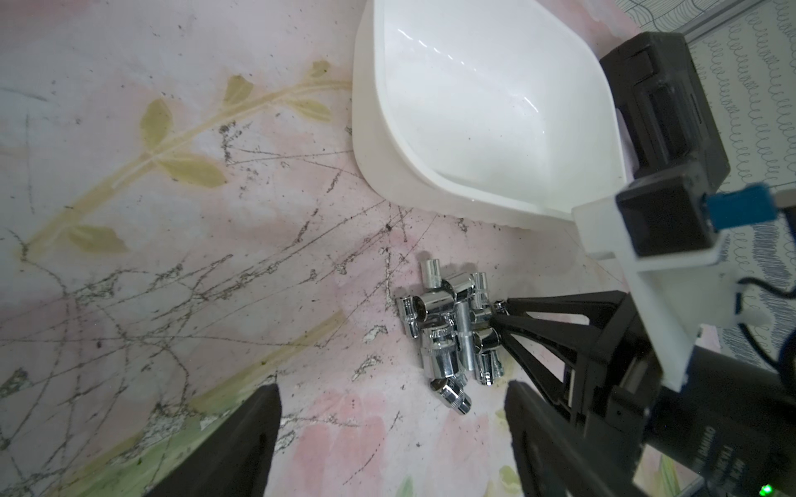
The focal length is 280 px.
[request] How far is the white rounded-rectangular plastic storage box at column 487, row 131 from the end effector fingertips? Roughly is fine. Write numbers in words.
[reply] two hundred thirty-four millimetres
